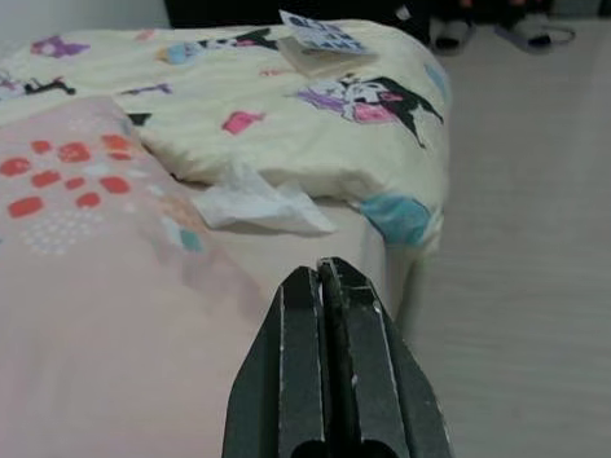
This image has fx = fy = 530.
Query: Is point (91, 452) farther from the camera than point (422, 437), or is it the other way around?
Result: point (91, 452)
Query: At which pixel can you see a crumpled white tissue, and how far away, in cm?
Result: (251, 199), 67.9 centimeters
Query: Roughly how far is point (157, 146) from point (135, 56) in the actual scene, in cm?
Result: 46.7 centimeters
